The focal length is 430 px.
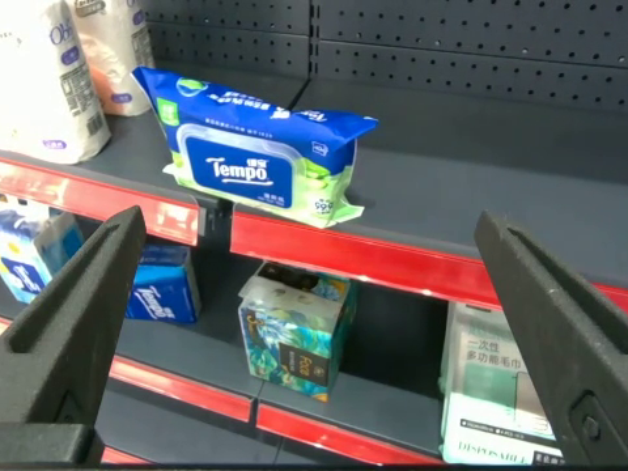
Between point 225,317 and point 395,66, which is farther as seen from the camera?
point 225,317

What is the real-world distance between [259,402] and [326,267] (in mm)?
406

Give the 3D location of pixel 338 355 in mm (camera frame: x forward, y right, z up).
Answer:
(686, 36, -189)

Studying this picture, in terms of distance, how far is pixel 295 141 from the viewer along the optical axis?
0.349 metres

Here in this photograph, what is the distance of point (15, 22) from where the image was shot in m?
0.367

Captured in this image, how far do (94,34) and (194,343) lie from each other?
21.71 inches

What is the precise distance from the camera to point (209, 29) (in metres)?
0.643

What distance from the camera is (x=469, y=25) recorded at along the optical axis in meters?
0.535

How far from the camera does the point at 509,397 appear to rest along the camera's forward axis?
0.624 meters

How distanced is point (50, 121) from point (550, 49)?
0.563 m

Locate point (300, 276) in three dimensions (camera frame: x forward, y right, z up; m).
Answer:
(0.641, -0.022, -0.061)

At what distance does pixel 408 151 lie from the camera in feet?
1.594

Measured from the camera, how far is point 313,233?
406 mm

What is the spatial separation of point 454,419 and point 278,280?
31.6cm

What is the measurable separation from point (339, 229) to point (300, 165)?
0.242 feet

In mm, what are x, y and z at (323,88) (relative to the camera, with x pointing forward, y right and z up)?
(596, 11, 202)

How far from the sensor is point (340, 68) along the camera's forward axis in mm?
617

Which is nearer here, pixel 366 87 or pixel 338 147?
pixel 338 147

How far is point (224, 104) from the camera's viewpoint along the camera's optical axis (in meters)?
0.367

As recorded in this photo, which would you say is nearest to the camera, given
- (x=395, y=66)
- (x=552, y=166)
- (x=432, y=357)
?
(x=552, y=166)

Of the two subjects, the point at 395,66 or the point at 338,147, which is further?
the point at 395,66

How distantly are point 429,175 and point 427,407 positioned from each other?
423 mm

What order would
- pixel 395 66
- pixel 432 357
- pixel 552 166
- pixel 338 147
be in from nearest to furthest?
1. pixel 338 147
2. pixel 552 166
3. pixel 395 66
4. pixel 432 357
